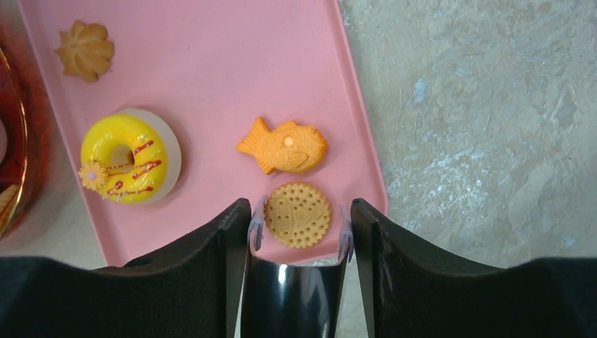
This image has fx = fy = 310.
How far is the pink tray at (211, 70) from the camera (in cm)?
22.8
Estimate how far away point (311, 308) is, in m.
0.117
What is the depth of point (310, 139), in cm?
20.4
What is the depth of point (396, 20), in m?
0.207
